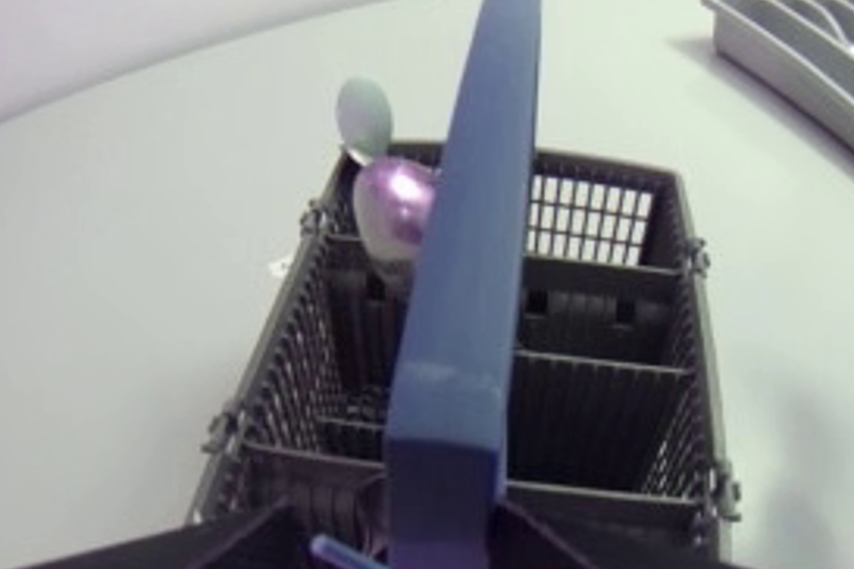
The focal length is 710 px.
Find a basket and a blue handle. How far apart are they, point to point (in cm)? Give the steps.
Basket: pixel (614, 414), depth: about 25.9 cm
Blue handle: pixel (455, 367), depth: about 10.3 cm
Difference in the image plane: about 7.8 cm
Depth difference = 25.9 - 10.3 = 15.6 cm
Distance = sqrt(difference in the image plane^2 + depth difference^2) = sqrt(7.8^2 + 15.6^2) = 17.4 cm
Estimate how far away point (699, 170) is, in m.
0.486
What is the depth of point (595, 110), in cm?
54.6
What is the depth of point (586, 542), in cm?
7.8
